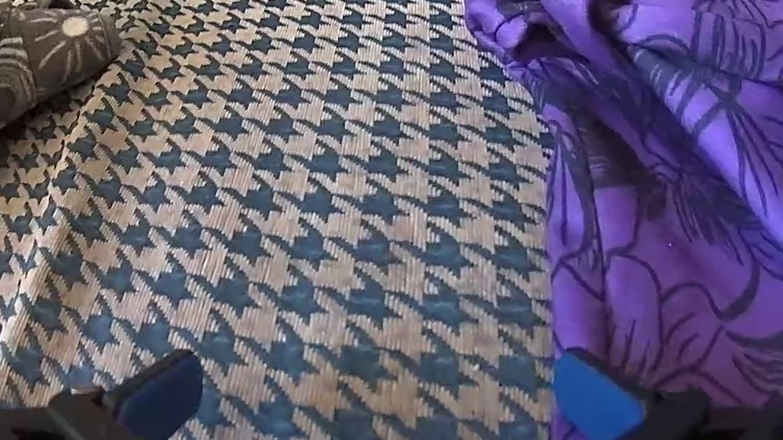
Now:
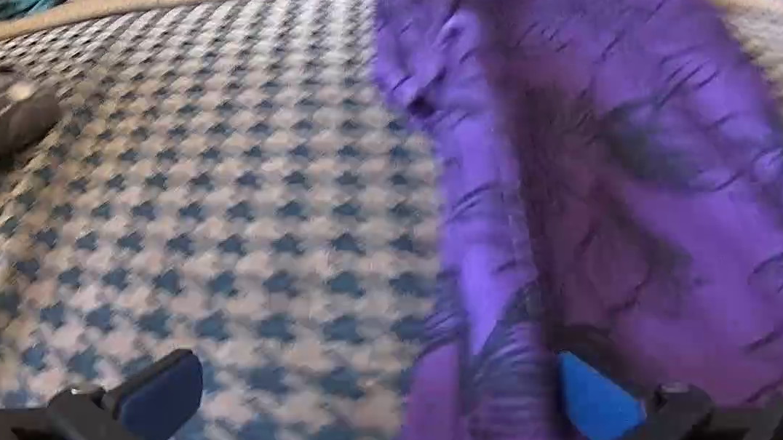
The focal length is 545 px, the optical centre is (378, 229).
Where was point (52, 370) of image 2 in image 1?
[118, 344]
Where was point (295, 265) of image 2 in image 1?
[391, 227]
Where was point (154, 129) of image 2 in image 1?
[227, 63]
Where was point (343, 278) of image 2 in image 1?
[445, 244]
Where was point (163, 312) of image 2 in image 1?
[243, 278]
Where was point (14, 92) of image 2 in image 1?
[68, 27]
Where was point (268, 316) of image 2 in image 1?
[361, 286]
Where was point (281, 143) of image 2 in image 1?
[369, 84]
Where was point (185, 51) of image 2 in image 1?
out of view
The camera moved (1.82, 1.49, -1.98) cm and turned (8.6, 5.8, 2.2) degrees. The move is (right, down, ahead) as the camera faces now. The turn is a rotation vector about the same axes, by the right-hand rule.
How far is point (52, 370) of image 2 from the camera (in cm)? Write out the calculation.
Match in image 1: (118, 344)
Lens distortion: too large to triangulate
Depth by eye ≈ 17.4 cm
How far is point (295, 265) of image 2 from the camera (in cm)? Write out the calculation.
Match in image 1: (391, 227)
Lens distortion: small
Without the rotation = (391, 227) rotated by (-8.6, -5.8, -2.2) degrees = (337, 310)
Parallax in y = 310 - 265 = 45 px
Pixels from centre = 310 - 229 = 81 px
Depth = (focal length · move down - pixels from centre · move ahead) / parallax = (545 · 1.49 - 81 · (-1.98)) / 45 = (812.05 - (-160.38)) / 45 = 972.43 / 45 = 21.6 cm
